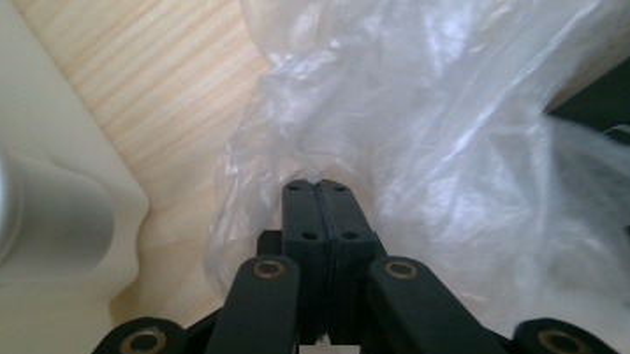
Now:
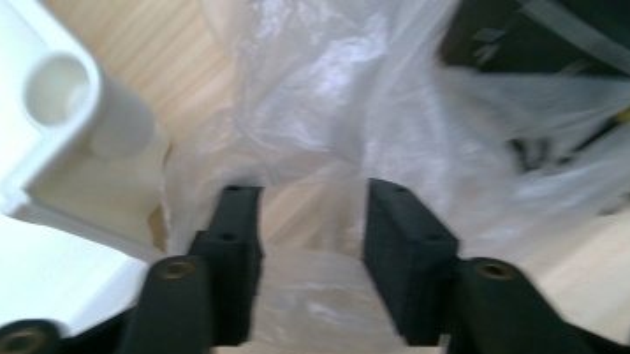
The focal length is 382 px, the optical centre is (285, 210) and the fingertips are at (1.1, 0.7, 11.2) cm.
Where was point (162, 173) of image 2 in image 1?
[135, 248]
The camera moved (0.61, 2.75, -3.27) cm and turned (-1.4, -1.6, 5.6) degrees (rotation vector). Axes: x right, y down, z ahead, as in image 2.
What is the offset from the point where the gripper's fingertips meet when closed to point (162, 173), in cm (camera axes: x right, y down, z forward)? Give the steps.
In image 1: (135, 248)
Lens distortion: small
Without the rotation = (135, 248) rotated by (1.4, 1.6, -5.6) degrees = (151, 252)
Shift in y = 252 - 173 = 79 px
Pixels from centre = 252 - 210 = 42 px
Depth = (focal length * move down - pixels from centre * move ahead) / shift = (382 * 2.75 - 42 * (-3.27)) / 79 = (1050.5 - (-137.34)) / 79 = 1187.84 / 79 = 15.0 cm
Right of the camera = (x - centre x) * depth / focal length = (162 - 285) * 15.0 / 382 = -4.8 cm
Down from the camera = (y - centre y) * depth / focal length = (173 - 210) * 15.0 / 382 = -1.5 cm
Offset = (right, down, depth) - fingertips = (-4.8, -1.5, 15.0) - (1.1, 0.7, 11.2) = (-5.9, -2.2, 3.8) cm
Would the fingertips close on that exact spot? no
